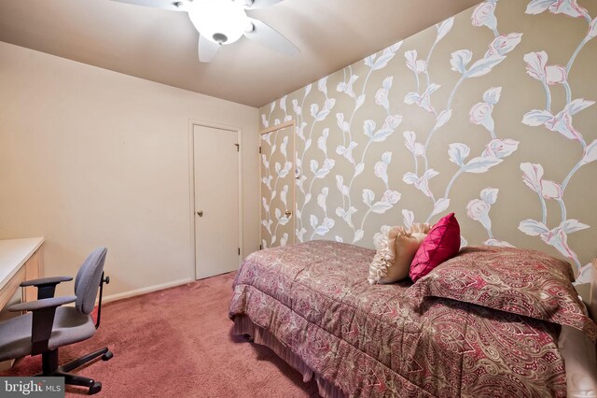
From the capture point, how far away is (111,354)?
175cm

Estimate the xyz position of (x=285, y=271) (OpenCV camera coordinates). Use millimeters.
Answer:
(-89, 510, 1662)

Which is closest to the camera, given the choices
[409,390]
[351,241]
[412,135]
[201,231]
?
[409,390]

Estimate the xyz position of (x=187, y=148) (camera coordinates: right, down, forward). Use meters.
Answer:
(-1.47, -0.67, 3.10)

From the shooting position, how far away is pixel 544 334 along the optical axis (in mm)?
794

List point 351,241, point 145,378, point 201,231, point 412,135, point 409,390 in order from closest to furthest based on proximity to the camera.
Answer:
point 409,390, point 145,378, point 412,135, point 351,241, point 201,231

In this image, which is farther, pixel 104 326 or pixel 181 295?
pixel 181 295

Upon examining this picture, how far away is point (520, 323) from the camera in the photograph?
85 cm

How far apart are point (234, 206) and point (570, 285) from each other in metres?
3.36

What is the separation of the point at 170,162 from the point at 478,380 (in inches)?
130

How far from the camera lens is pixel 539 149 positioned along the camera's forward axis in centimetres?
149

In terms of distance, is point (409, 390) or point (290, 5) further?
point (290, 5)

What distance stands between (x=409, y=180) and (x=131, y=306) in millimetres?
3092

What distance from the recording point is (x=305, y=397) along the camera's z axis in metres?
1.42

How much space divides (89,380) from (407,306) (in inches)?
75.0

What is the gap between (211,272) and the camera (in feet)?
11.1

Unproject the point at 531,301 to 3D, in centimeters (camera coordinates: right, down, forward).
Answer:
(81, 36, 82)

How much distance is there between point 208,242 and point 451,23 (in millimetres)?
3488

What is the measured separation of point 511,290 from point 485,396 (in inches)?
14.6

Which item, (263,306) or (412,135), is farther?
(412,135)

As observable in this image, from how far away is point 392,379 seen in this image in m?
1.01

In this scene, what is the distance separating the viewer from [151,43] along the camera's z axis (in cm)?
209

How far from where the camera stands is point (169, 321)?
7.30 feet
